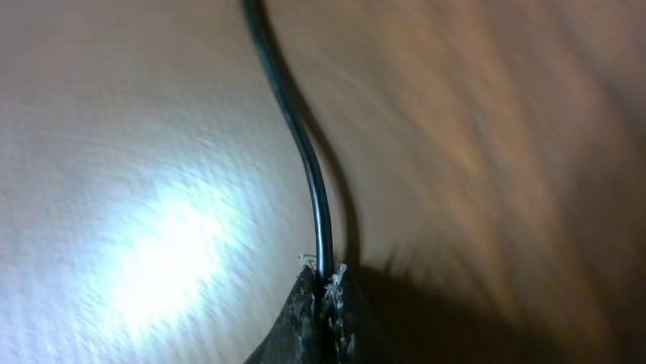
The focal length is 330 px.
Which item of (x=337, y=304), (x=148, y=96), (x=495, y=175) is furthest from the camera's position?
(x=148, y=96)

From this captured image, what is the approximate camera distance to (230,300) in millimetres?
105

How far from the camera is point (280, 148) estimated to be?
4.23 inches

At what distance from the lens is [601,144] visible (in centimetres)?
9.2

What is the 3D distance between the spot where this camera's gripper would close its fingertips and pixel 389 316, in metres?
0.021

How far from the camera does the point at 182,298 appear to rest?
4.23 inches

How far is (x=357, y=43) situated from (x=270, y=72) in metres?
0.030

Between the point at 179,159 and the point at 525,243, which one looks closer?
the point at 525,243

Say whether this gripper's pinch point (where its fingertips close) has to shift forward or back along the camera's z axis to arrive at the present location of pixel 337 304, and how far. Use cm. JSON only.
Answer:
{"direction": "back", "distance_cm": 2.0}

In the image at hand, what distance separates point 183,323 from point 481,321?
9.2 centimetres

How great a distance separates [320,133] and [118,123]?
7.5cm

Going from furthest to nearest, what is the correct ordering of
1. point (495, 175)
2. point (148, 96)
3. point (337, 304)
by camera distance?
1. point (148, 96)
2. point (495, 175)
3. point (337, 304)

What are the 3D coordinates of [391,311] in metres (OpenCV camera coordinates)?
(0.021, 0.039, 0.096)

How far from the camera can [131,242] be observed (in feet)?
0.370

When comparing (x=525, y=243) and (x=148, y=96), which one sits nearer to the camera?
(x=525, y=243)

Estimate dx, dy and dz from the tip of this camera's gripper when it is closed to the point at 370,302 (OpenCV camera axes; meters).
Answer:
(0.015, 0.001, 0.002)

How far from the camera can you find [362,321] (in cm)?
6.7

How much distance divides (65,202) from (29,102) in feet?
0.143

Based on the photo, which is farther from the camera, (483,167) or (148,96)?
(148,96)

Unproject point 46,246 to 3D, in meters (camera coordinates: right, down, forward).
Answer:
(-0.100, 0.024, 0.118)

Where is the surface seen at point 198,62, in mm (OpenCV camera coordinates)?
(-43, -42, 116)

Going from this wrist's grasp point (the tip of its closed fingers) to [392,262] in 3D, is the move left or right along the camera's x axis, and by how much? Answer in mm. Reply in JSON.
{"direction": "right", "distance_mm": 22}

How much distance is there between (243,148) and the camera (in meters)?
0.110

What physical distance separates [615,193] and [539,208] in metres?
0.020

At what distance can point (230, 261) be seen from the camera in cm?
10.6

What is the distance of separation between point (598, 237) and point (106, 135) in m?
0.161

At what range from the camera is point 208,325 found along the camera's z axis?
105mm
